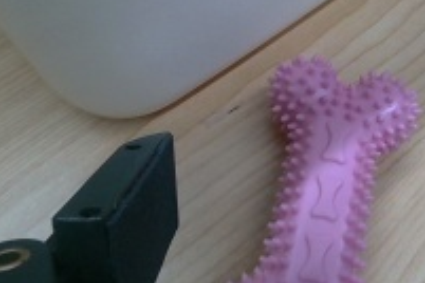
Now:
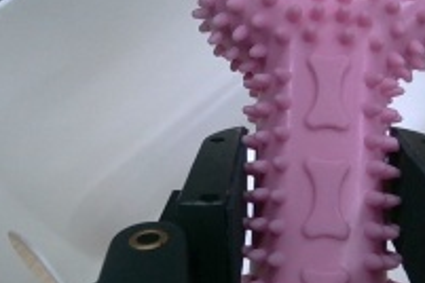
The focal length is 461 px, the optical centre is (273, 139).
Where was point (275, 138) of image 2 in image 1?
moved
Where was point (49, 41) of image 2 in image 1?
out of view
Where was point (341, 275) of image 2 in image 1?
moved
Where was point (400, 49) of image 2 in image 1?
moved
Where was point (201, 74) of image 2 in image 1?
out of view
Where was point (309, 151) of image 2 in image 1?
moved
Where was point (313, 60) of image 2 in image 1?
moved
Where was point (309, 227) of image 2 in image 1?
moved
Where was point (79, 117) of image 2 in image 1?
out of view
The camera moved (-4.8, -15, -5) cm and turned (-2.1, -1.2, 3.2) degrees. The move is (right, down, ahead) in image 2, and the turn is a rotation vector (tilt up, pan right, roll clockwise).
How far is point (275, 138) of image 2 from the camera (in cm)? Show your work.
Same point in image 1: it moved, so can't triangulate
Depth by eye ≈ 7.8 cm
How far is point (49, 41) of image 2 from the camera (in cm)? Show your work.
Same point in image 1: out of view, so can't triangulate
Depth by eye ≈ 18.5 cm
